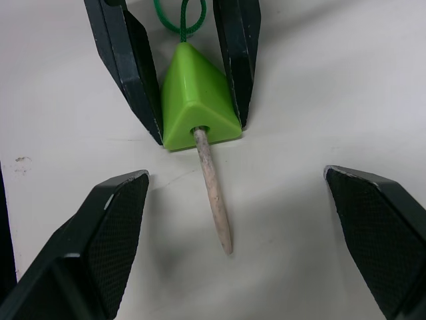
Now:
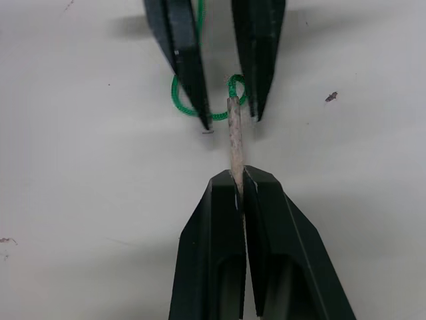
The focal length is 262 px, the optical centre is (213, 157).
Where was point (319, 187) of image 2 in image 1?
[299, 60]
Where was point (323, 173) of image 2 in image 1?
[300, 48]
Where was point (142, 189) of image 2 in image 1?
hidden
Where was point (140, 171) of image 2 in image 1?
hidden
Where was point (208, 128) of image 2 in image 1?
moved
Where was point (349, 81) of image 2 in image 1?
out of view
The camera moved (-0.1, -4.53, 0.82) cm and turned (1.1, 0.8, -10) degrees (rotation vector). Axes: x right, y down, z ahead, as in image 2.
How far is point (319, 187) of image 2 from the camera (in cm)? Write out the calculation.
Match in image 1: (299, 60)
Lens distortion: small
Without the rotation = (299, 60) rotated by (-1.1, -0.8, 10) degrees = (309, 82)
Parallax in y = 82 - 187 = -105 px
Pixels from centre = 82 - 157 = -75 px
Depth = (focal length * move down - pixels from centre * move ahead) / parallax = (262 * (-4.53) - (-75) * 0.82) / (-105) = (-1186.86 - (-61.5)) / (-105) = -1125.36 / (-105) = 10.7 cm
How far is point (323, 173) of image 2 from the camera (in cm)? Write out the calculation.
Match in image 1: (300, 48)
Lens distortion: small
Without the rotation = (300, 48) rotated by (-1.1, -0.8, 10) degrees = (312, 71)
Parallax in y = 71 - 173 = -102 px
Pixels from centre = 71 - 157 = -86 px
Depth = (focal length * move down - pixels from centre * move ahead) / parallax = (262 * (-4.53) - (-86) * 0.82) / (-102) = (-1186.86 - (-70.52)) / (-102) = -1116.34 / (-102) = 10.9 cm
